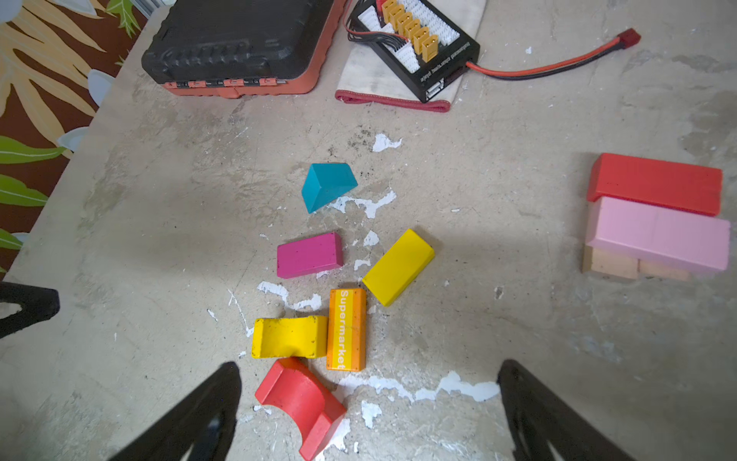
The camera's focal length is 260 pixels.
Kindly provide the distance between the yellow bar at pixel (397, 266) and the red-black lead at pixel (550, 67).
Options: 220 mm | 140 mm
220 mm
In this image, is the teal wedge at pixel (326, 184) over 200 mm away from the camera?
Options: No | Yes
Yes
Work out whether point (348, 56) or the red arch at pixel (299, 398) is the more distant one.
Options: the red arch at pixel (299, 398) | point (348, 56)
point (348, 56)
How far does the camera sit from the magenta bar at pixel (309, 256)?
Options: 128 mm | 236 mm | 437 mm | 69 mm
236 mm
